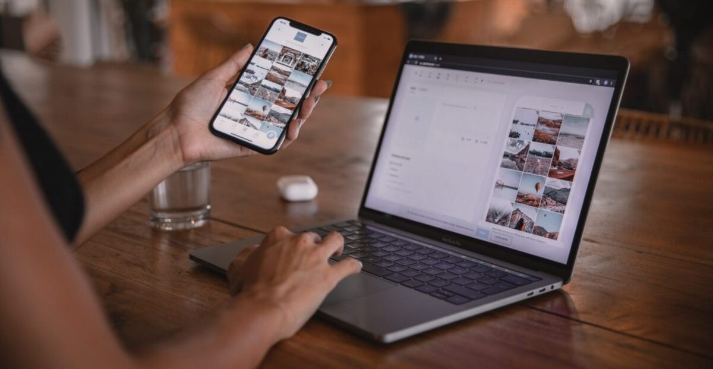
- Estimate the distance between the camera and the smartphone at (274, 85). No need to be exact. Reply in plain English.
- Somewhere near 113cm.
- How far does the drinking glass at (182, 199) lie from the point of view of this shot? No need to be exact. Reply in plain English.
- About 118cm from the camera.
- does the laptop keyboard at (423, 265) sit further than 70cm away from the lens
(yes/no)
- yes
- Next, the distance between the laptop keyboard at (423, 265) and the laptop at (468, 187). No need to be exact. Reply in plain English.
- Best guess: 11cm.
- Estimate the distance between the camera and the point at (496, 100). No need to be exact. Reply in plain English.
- Approximately 109cm.
